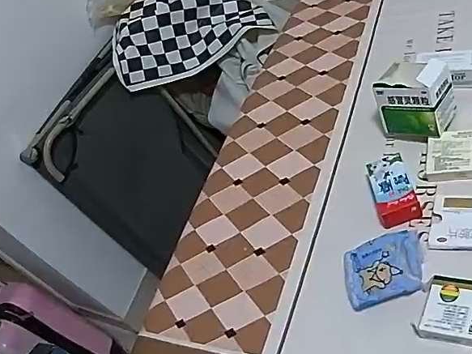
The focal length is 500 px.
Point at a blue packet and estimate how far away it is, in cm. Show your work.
Pixel: (382, 270)
Edges: (345, 280), (421, 256)
Apparent size = sqrt((421 - 345)^2 + (280 - 256)^2) = 80 px
True size: about 8.8 cm
Depth = focal length * true size / apparent size = 500 * 8.8 / 80 = 55.0 cm
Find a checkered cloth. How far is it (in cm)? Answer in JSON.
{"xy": [184, 22], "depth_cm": 133.0}
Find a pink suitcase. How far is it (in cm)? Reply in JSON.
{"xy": [18, 318], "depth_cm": 116.9}
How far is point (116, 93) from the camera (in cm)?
126.4
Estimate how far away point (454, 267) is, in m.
0.524
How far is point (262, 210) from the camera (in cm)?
69.6
